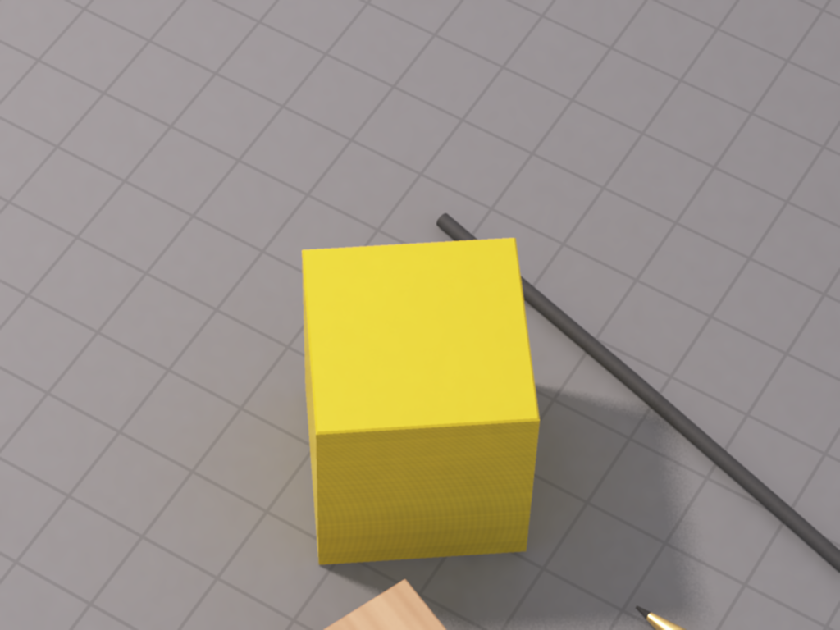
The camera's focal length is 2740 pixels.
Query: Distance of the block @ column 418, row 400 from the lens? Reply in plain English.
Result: Relative to the camera, the block @ column 418, row 400 sits at a depth of 68.6 centimetres.
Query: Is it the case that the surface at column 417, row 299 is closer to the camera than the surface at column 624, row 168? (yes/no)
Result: yes
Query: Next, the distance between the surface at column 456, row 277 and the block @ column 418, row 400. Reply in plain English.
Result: Measured in 3D, the distance from the surface at column 456, row 277 to the block @ column 418, row 400 is 3.9 centimetres.
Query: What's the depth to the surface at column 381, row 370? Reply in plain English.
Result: The picture puts the surface at column 381, row 370 at a depth of 69.1 centimetres.
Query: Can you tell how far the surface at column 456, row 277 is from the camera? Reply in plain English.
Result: The distance from the camera to the surface at column 456, row 277 is 70.7 centimetres.
